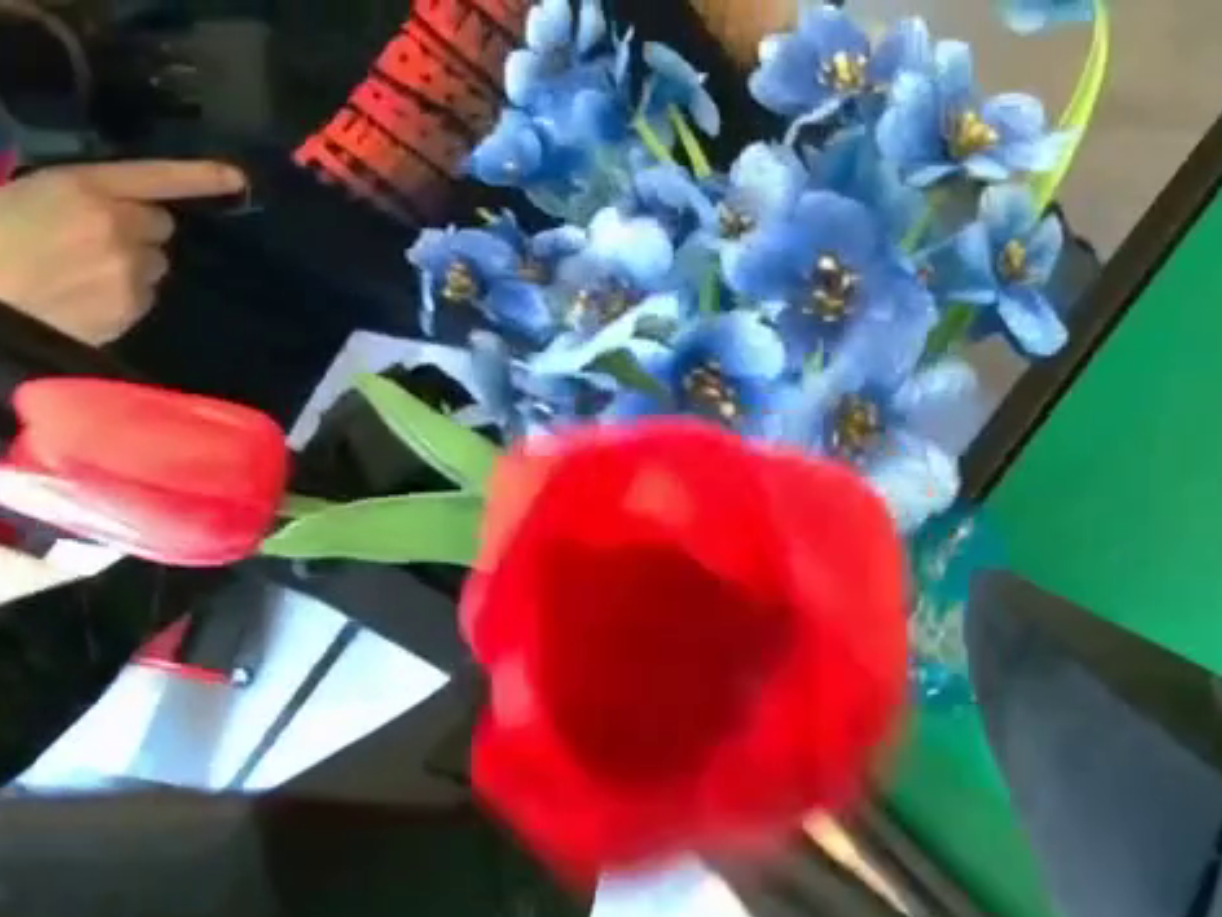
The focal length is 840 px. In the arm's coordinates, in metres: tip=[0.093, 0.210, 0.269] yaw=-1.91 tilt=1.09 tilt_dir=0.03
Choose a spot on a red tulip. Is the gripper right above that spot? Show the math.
Red tulip: at (146, 467)
Spot straight below the gripper: (1190, 883)
Error right in the picture ≈ -0.111 m
Error up in the picture ≈ 0.040 m
Picture right, in the arm's axes = (cos(yaw), sin(yaw)) = (cos(-1.91), sin(-1.91)) = (-0.333, -0.943)
Picture up, in the arm's axes = (-sin(yaw), cos(yaw)) = (0.943, -0.333)
Move = error right × picture right + error up × picture up = -0.111 × (-0.333, -0.943) + 0.040 × (0.943, -0.333) = (0.075, 0.091) m
New position = tip + move = (0.093, 0.210) + (0.075, 0.091) = (0.168, 0.301) m
Length of the move = √(0.075² + 0.091²) = 0.118 m
Lined up (within 0.02 m)? 0.118 ≥ 0.02, so no
